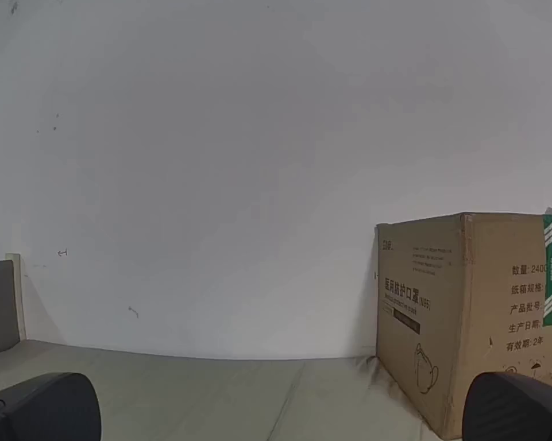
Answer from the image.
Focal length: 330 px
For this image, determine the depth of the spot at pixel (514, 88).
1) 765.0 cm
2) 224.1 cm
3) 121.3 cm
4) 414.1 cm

3

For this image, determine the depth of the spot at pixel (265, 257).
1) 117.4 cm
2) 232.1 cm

1

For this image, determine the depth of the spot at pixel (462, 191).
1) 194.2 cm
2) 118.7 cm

2

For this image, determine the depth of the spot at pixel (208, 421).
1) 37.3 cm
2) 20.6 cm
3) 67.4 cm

3

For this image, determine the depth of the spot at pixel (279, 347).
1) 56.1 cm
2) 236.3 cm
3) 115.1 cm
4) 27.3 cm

3

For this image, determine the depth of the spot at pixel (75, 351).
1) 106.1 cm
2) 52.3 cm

1

